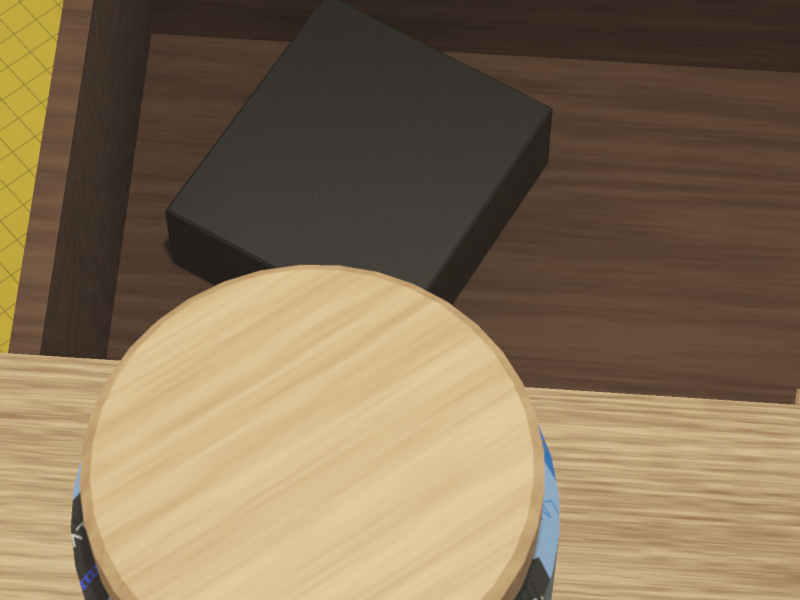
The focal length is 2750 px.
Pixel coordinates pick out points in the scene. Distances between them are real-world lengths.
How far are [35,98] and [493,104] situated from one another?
0.276m

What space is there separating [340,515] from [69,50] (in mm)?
294

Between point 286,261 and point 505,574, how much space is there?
1.082ft

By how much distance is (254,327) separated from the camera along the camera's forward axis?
1.590ft

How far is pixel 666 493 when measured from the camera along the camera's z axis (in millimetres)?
633

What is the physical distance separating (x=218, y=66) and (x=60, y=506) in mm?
253

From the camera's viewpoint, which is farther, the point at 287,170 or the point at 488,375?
the point at 287,170

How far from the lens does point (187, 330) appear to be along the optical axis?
484 mm

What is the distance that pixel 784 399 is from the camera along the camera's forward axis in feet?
2.624

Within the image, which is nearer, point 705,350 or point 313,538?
point 313,538

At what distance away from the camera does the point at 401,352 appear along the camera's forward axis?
482 millimetres

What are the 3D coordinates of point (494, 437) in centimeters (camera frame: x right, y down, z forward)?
(1.6, 2.4, 47.4)

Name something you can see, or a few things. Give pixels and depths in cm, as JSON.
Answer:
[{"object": "box", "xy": [362, 162], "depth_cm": 79.9}]

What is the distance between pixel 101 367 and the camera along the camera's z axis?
64.9 centimetres

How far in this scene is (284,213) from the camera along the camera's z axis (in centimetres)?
79.1

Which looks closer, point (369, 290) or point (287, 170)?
point (369, 290)

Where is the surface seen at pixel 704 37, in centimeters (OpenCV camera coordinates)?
(9.3, -8.0, 83.9)

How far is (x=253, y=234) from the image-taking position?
78.8 centimetres
